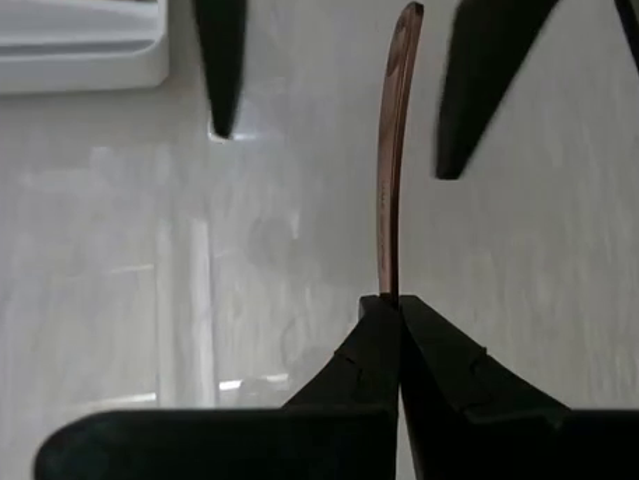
pixel column 553, row 100 depth (from camera) (cm): 31.8
pixel column 315, row 312 distance from lens (cm): 27.2
distance from camera to pixel column 515, row 363 (cm): 26.4
depth of pixel column 596, row 307 (cm): 27.4
